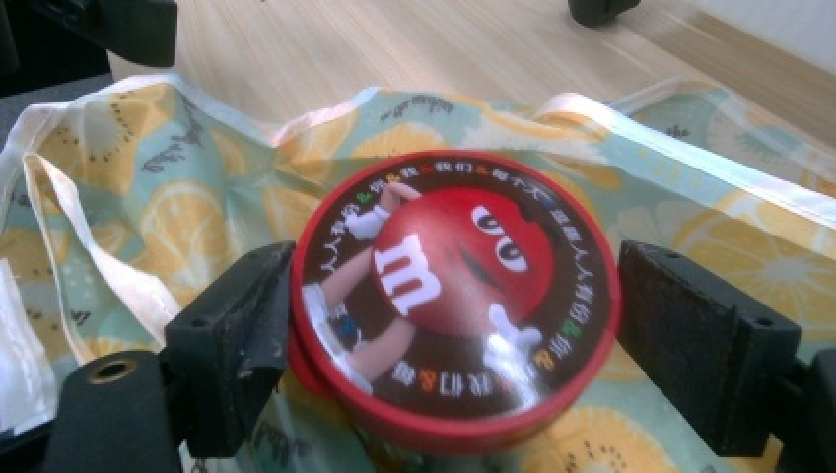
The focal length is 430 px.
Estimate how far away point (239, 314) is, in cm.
6.5
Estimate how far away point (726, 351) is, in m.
0.066
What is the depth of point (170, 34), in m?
0.132
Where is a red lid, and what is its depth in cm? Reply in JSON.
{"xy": [456, 294], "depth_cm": 6.9}
